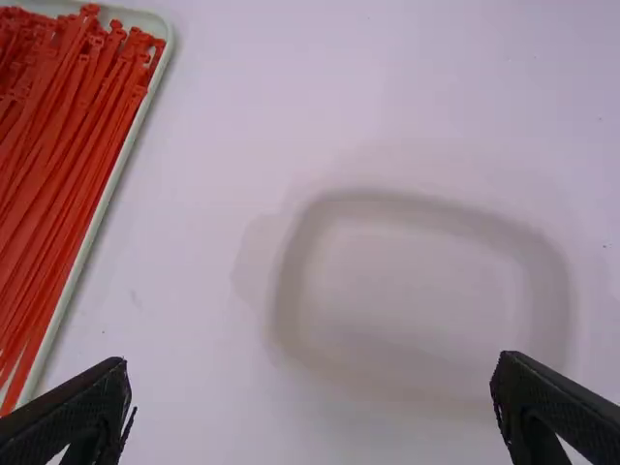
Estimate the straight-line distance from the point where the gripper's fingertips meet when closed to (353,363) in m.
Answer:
0.178

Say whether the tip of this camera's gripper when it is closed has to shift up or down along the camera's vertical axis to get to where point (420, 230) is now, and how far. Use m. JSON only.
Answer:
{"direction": "up", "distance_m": 0.040}

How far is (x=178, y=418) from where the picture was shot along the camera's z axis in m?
0.263

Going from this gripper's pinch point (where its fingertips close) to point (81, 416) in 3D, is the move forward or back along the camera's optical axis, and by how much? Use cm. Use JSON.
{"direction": "back", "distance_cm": 1.9}

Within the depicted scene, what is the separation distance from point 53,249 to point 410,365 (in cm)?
28.5

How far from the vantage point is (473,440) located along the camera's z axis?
0.246 metres

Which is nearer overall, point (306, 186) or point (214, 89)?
point (306, 186)

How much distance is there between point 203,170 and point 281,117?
79mm

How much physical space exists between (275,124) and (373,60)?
104 millimetres

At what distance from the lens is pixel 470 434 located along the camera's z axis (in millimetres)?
247

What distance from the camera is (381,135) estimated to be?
1.022 feet

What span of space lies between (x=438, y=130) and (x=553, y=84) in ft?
0.349

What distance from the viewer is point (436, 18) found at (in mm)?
340

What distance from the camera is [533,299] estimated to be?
26.4 cm

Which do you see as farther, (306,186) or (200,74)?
(200,74)

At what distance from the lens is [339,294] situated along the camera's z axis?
0.276 m

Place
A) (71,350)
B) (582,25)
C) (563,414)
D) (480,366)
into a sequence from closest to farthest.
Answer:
(563,414), (480,366), (71,350), (582,25)

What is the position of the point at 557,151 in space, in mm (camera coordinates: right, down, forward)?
(194, -67, 297)

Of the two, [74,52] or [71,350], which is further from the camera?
[74,52]

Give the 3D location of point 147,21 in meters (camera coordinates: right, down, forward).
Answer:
(-0.153, -0.202, 0.353)

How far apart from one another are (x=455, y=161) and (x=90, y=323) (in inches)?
12.15

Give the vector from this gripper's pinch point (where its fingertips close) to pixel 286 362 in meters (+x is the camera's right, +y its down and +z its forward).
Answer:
(-0.018, 0.054, 0.173)

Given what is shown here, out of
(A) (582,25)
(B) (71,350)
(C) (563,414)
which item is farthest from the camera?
(A) (582,25)

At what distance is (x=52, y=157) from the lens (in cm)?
31.7

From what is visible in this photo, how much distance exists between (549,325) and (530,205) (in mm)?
88

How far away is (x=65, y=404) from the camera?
7.1 cm

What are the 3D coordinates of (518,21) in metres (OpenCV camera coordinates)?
(0.184, -0.191, 0.333)
